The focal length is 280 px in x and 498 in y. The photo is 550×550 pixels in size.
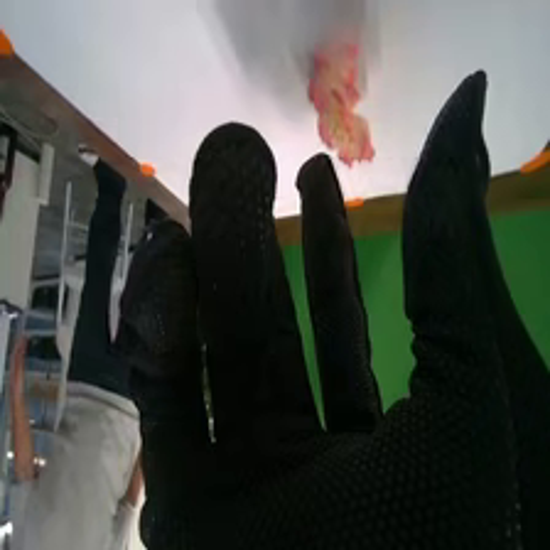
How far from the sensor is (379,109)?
177 mm

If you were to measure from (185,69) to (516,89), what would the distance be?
0.194 metres

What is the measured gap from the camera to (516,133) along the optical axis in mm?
187

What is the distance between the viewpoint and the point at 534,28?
0.135m

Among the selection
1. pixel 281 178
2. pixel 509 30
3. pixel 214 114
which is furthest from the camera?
pixel 281 178

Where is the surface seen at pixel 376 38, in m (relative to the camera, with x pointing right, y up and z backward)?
(0.051, 0.068, -0.142)

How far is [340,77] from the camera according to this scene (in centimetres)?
16.0

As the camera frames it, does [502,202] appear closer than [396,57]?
No

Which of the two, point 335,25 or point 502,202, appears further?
point 502,202

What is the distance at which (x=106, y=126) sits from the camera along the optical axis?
0.644 ft

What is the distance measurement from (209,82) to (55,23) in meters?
0.078

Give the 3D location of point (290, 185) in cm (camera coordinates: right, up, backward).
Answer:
(1.2, 4.4, -24.7)

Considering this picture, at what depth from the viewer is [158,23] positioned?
0.140 metres

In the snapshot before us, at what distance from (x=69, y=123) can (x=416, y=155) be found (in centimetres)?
25.2

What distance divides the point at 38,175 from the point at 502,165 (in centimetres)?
216.6

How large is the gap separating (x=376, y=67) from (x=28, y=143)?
7.009ft

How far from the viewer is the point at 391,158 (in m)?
0.212

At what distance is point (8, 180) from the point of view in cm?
151.4

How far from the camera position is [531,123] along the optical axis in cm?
18.0

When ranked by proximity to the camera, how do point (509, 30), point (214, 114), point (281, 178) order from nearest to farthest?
point (509, 30) → point (214, 114) → point (281, 178)

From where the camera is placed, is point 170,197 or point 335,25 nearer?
point 335,25

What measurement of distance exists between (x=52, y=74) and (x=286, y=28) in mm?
140

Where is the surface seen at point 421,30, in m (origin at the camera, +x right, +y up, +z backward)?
(0.072, 0.068, -0.137)
